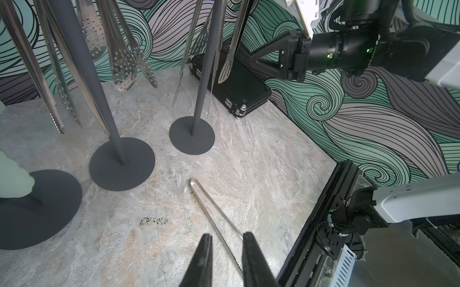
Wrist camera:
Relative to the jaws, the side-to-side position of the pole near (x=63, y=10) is 15.7cm to the left.
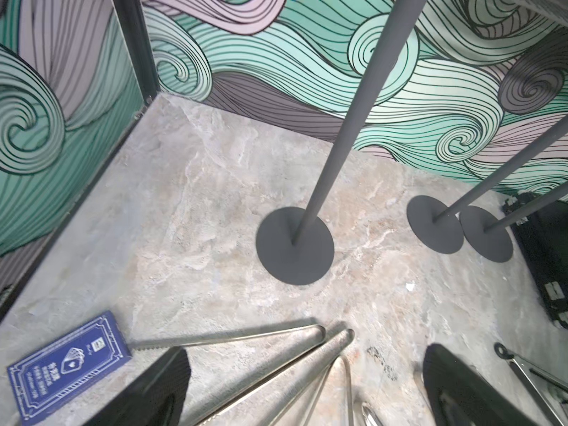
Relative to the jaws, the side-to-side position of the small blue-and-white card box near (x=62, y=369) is 26.9cm to the left.
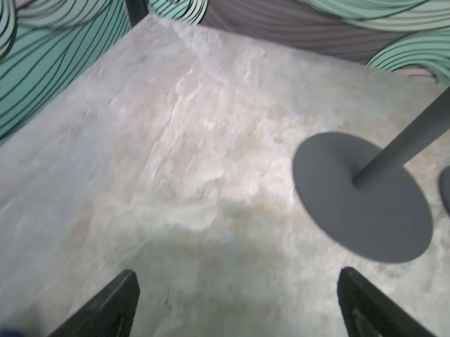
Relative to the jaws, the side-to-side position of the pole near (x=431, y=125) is 13.3cm to the right.
